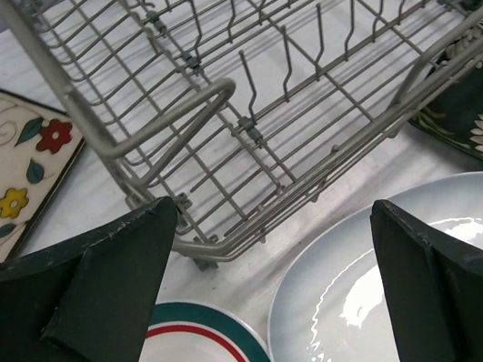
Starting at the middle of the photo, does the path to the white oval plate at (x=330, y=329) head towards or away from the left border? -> Away from
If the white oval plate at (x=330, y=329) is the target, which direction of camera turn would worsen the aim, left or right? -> Left
